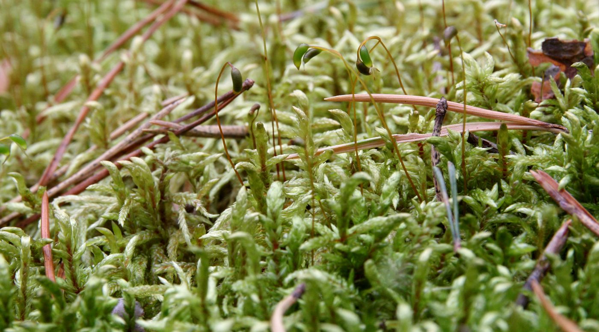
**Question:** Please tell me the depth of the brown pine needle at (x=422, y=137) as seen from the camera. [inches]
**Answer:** 3.4

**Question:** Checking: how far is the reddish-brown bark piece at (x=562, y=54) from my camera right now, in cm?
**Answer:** 9.5

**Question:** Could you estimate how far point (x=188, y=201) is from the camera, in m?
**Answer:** 0.090

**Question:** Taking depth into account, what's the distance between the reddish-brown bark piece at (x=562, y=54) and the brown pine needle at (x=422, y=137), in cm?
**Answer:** 3.0

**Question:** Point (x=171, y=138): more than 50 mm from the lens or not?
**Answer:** yes

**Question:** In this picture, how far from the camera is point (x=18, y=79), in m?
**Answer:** 0.128

